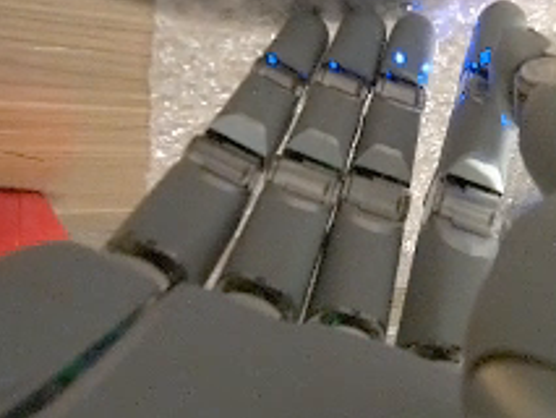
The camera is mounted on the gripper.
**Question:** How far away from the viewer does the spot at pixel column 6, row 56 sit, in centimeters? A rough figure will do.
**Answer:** 19 centimeters

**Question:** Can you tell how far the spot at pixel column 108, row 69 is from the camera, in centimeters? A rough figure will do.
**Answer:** 20 centimeters

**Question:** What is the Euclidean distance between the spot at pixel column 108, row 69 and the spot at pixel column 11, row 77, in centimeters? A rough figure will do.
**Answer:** 3 centimeters

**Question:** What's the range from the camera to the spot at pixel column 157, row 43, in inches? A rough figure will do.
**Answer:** 7 inches

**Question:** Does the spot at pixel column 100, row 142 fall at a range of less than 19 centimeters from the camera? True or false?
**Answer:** false

